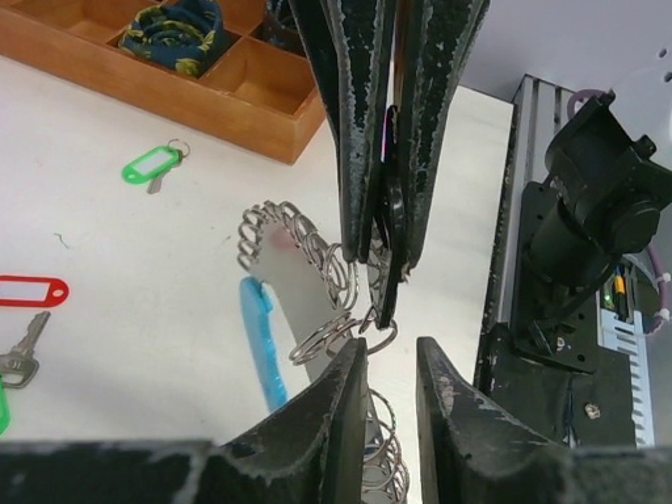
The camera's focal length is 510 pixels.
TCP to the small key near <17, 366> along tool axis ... 7.3 centimeters
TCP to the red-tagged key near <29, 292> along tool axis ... 12.6 centimeters
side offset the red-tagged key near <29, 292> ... 23.6 centimeters to the left
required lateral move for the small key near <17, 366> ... left
